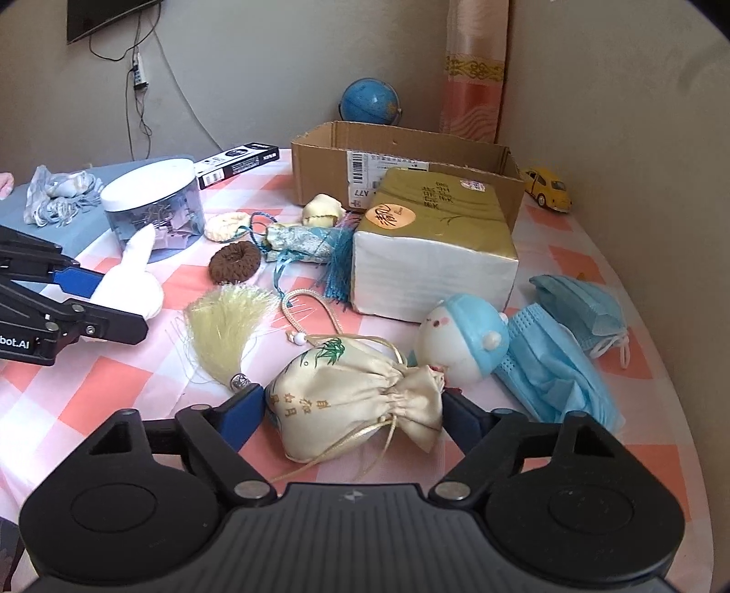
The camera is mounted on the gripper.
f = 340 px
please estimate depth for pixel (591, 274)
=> 271mm.
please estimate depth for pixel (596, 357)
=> 177mm.
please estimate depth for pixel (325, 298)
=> 234mm.
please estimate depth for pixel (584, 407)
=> 130mm.
